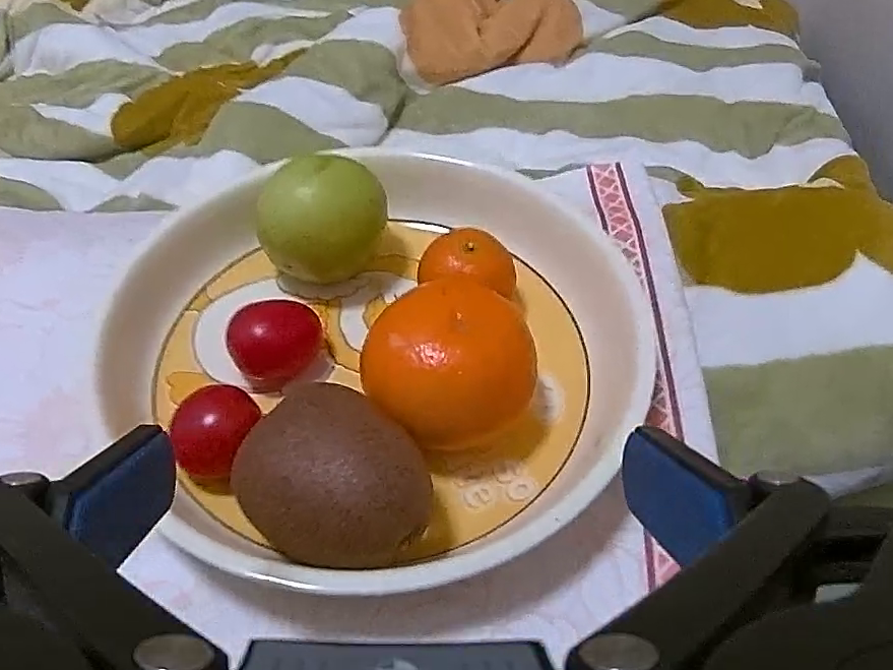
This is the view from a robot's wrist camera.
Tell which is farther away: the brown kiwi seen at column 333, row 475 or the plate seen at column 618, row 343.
the plate
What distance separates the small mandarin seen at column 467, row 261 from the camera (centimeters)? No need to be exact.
28 centimeters
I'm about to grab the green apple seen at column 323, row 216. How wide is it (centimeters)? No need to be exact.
5 centimeters
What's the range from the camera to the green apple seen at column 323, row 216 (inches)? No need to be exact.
11 inches
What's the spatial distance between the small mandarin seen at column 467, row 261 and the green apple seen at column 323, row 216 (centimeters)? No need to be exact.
6 centimeters
